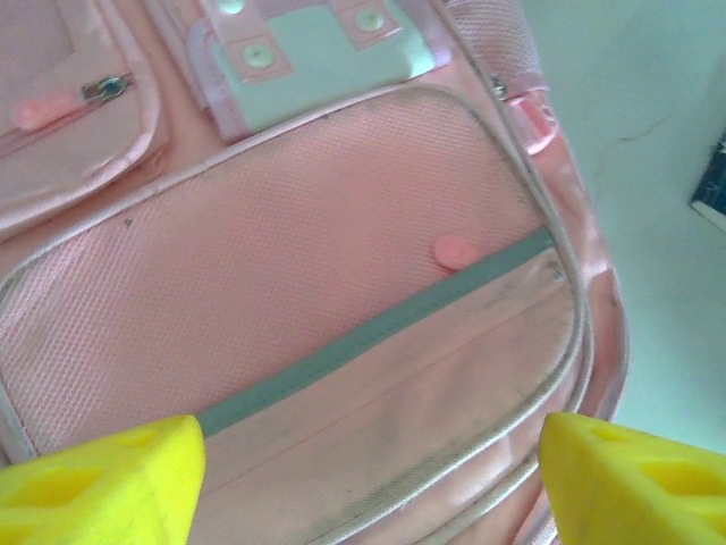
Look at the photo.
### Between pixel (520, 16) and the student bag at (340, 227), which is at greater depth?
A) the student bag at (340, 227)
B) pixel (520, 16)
B

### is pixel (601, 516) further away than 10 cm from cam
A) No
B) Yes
A

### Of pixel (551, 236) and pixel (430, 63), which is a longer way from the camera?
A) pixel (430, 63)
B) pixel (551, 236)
A

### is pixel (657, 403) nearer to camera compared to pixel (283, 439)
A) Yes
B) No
B

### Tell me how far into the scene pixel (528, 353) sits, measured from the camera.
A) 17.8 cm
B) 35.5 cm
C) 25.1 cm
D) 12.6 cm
A

